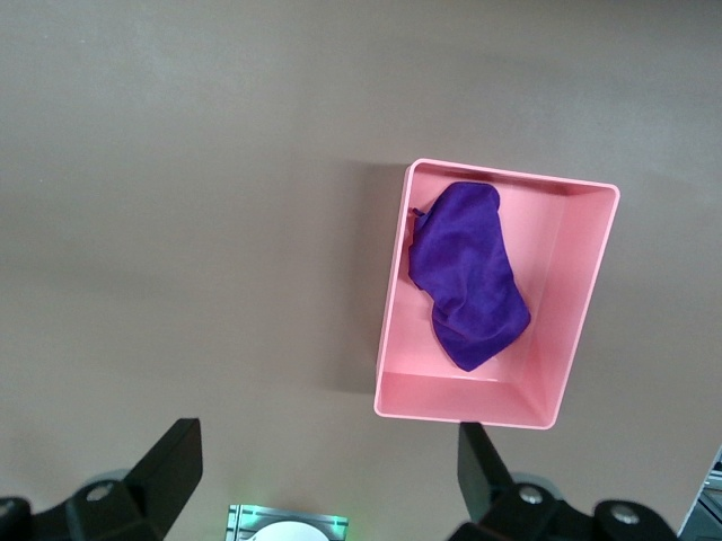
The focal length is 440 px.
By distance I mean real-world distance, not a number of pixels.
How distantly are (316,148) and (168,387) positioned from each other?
409mm

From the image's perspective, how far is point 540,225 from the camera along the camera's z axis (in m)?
0.598

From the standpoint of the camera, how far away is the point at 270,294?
1.992 ft

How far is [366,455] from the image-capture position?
27.14 inches

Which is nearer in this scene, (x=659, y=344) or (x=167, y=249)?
(x=167, y=249)

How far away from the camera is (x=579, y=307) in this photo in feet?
1.762

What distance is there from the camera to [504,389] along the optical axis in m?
0.649

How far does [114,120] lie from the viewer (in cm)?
53.6

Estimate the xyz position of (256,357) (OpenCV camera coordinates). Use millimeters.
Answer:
(-156, 124, 634)

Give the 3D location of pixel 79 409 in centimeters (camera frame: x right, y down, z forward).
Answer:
(-42.5, 20.6, 64.7)

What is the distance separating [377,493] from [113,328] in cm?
48.0

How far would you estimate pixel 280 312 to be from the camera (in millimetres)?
615

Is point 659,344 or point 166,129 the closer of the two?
point 166,129

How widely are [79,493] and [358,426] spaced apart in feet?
1.977

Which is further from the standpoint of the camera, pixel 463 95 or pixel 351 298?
pixel 351 298

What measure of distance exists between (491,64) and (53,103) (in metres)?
0.539

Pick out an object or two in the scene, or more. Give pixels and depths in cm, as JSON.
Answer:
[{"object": "bin", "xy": [389, 304], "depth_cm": 53.5}, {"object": "cloth", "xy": [467, 277], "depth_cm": 58.3}]

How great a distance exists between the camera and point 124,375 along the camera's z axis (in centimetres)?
63.4
